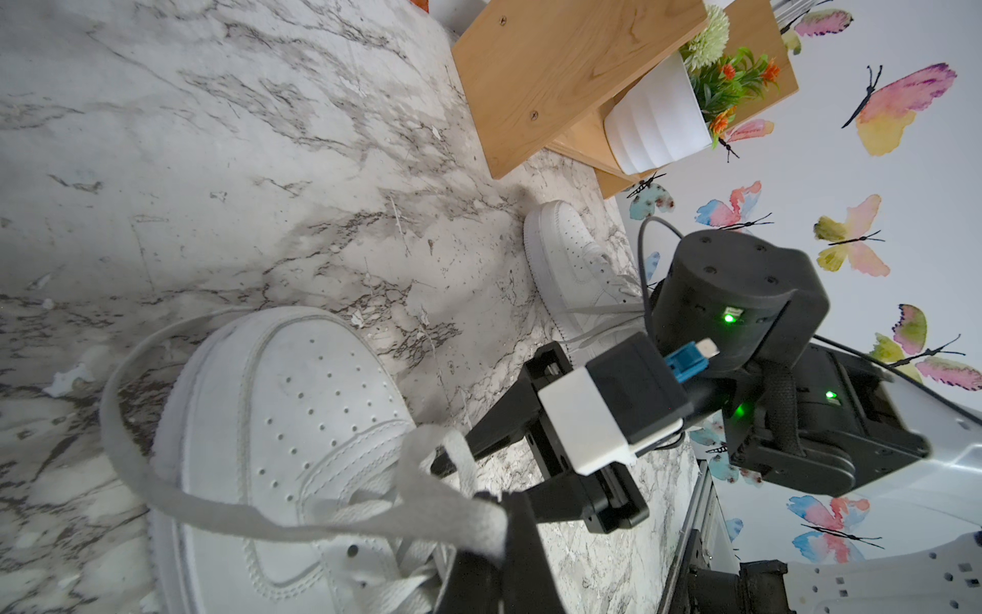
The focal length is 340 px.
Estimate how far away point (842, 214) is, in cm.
58.7
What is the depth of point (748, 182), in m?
0.661
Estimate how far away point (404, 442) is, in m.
0.145
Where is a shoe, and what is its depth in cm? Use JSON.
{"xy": [294, 519], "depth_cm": 12.1}
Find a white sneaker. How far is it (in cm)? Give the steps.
Pixel: (591, 299)
Edge pixels: (540, 295), (611, 263)
Apparent size = √((611 − 540)² + (295 − 263)²) = 78 px
Physical size ≈ 8.4 cm
Distance = focal length × physical size ÷ apparent size = 340 × 8.4 ÷ 78 = 36.6 cm
